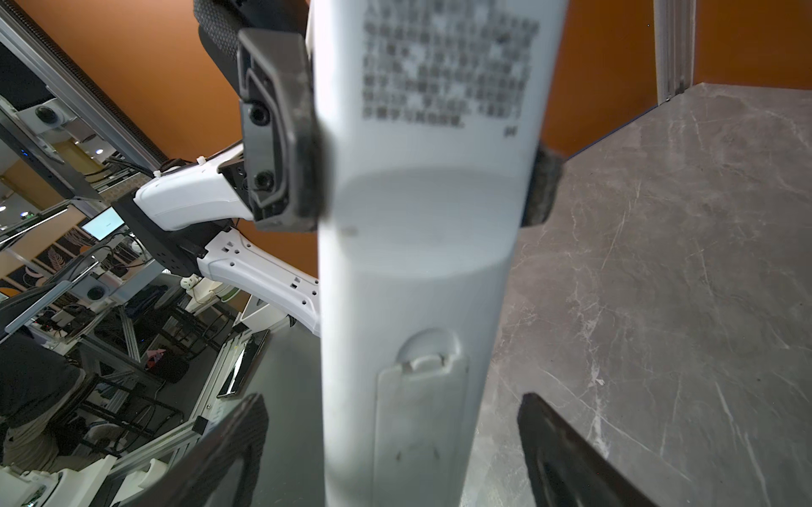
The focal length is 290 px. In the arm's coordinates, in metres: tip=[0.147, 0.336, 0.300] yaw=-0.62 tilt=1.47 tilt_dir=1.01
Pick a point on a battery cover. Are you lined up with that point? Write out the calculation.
Battery cover: pixel (420, 421)
Going straight down, the gripper lands at: (392, 407)
Error right in the picture ~ 0.014 m
Error up in the picture ~ -0.012 m
Picture right, in the arm's axes = (cos(yaw), sin(yaw)) = (cos(-0.62), sin(-0.62)) = (0.814, -0.581)
Picture up, in the arm's axes = (-sin(yaw), cos(yaw)) = (0.581, 0.814)
Move = error right * picture right + error up * picture up = 0.014 * (0.814, -0.581) + (-0.012) * (0.581, 0.814) = (0.004, -0.018) m
Goal = tip + move = (0.147, 0.336) + (0.004, -0.018) = (0.151, 0.318) m
Distance to move = sqrt(0.004**2 + (-0.018)**2) = 0.018 m
Lined up (within 0.02 m)? 0.018 < 0.02, so yes
